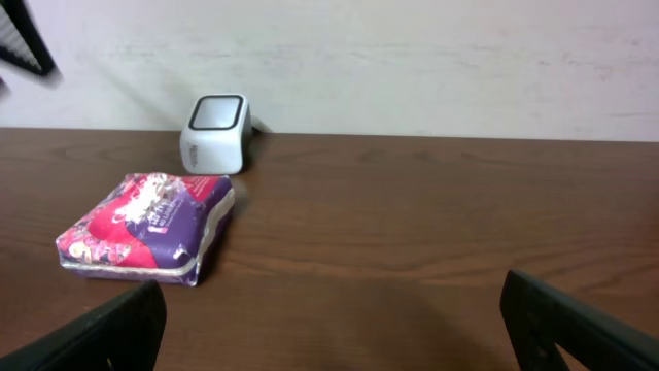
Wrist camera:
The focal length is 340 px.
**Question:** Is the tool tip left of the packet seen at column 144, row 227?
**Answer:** no

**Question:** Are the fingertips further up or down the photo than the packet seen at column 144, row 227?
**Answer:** The fingertips are further down in the photo.

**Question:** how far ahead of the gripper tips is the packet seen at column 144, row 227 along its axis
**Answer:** The packet seen at column 144, row 227: 18.4 centimetres.

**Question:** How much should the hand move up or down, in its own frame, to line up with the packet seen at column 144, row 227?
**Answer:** It's 8.9 centimetres down in the gripper's frame.

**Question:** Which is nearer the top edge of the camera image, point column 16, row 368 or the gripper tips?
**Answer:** The gripper tips are closer to the top edge than point column 16, row 368.

